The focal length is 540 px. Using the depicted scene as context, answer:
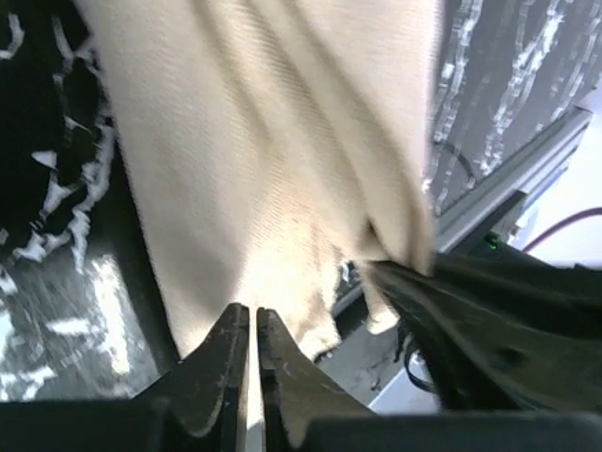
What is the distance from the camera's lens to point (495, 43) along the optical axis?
0.283 meters

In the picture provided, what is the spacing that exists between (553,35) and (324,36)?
30.1cm

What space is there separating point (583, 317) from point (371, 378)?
0.825ft

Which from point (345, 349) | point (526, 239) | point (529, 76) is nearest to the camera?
point (345, 349)

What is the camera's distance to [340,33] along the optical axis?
0.116 metres

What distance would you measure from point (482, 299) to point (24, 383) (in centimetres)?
13.2

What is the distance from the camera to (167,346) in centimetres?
17.1

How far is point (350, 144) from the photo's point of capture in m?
0.140

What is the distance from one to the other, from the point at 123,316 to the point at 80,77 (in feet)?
0.227

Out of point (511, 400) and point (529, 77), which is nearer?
point (511, 400)

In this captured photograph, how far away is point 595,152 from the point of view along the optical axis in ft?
2.153

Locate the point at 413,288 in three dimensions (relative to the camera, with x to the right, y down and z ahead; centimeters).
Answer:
(3.6, 2.0, 17.4)

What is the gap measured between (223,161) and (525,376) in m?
0.086

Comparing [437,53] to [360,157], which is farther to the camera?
[437,53]

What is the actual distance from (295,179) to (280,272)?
36mm

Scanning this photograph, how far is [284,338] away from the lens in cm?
11.5

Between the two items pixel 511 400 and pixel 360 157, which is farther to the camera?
pixel 360 157

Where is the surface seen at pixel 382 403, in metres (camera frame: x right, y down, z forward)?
(0.064, 0.140, 0.424)

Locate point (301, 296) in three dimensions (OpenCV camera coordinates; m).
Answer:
(0.000, 0.025, 0.190)

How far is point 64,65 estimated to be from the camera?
3.98 inches

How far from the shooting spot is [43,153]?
10.5 cm

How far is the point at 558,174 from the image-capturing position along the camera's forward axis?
642 millimetres

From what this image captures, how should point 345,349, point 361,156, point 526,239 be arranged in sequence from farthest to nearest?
point 526,239
point 345,349
point 361,156
